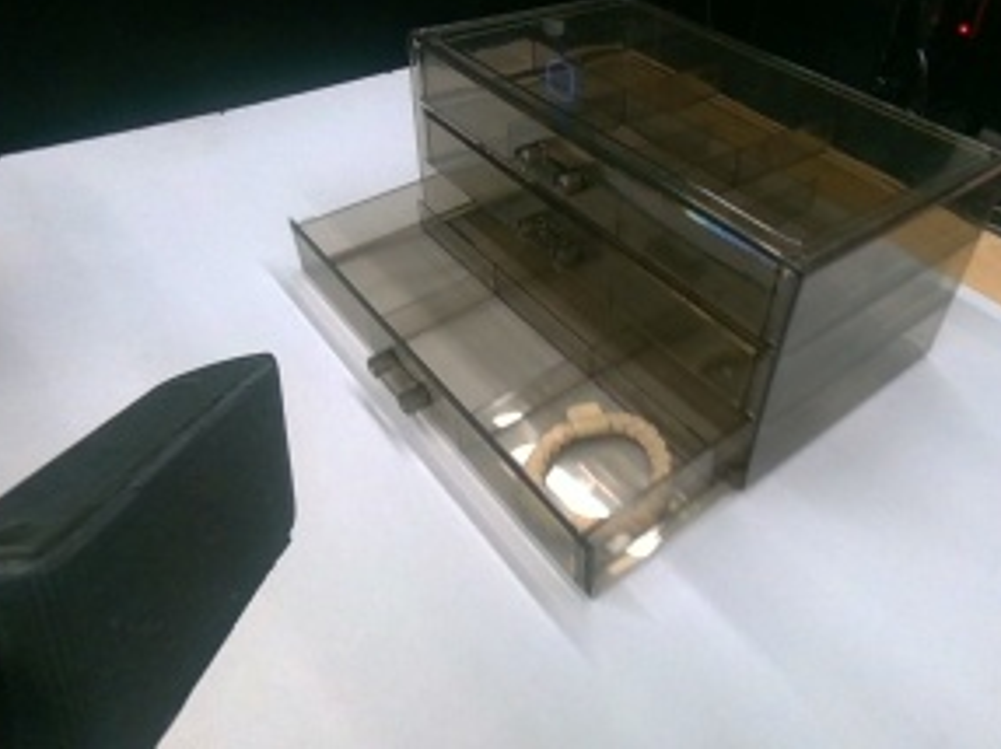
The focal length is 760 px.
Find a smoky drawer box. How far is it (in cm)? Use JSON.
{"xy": [677, 239], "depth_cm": 26.3}
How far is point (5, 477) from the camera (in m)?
0.277
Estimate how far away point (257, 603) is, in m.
0.245
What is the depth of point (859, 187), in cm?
32.4
